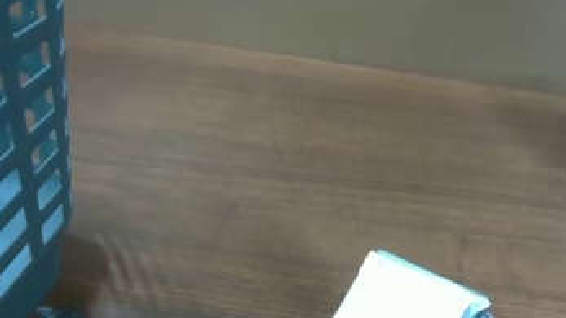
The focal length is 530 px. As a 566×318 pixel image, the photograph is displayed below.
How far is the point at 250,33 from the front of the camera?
2.060 ft

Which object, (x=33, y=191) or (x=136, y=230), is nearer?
(x=33, y=191)

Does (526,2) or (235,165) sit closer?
(235,165)

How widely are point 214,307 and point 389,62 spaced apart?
15.25 inches

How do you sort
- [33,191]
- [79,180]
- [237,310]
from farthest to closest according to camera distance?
[79,180] → [237,310] → [33,191]

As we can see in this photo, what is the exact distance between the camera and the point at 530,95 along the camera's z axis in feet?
1.875

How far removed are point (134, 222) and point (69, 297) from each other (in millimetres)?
69

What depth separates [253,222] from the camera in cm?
38.2

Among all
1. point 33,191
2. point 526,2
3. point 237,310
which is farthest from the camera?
point 526,2

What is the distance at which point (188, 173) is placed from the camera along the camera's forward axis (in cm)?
42.9

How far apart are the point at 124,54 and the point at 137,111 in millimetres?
128

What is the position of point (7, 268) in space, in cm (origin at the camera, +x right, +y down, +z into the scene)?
(-12.6, 5.0, 26.8)

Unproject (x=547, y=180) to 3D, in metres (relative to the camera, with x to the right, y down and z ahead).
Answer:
(0.231, 0.019, 0.436)

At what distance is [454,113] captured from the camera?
1.742 feet

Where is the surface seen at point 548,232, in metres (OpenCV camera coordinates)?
(0.203, 0.057, 0.380)

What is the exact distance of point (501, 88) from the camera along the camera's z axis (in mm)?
584

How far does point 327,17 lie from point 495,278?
0.362 m

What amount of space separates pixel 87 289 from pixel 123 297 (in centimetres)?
2.2

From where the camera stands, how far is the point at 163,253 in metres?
0.355

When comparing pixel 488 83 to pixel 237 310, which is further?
pixel 488 83

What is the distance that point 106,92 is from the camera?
0.533 metres

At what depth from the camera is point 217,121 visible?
0.496 m

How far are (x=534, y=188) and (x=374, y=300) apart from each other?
0.219 m
